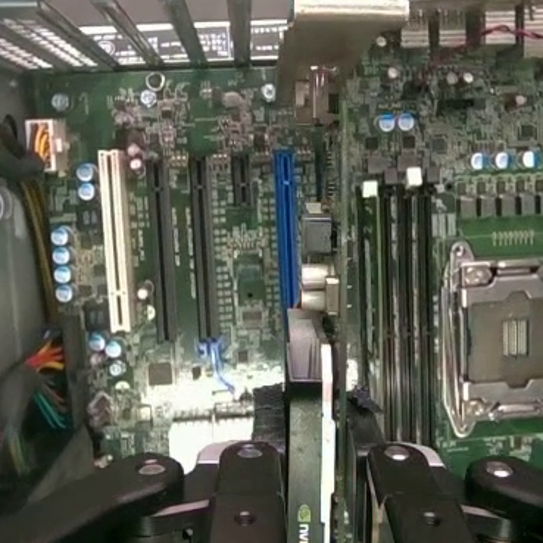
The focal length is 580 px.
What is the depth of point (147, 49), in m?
0.242
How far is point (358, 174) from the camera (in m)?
0.288
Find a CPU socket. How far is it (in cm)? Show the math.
Location: (511, 312)
Edge pixels: (511, 259), (516, 417)
Apparent size = √((516 - 511)² + (417 - 259)²) = 158 px
Actual size ≈ 8.3 cm
Depth = focal length × actual size / apparent size = 580 × 8.3 / 158 = 30.5 cm
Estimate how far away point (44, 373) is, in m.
0.255
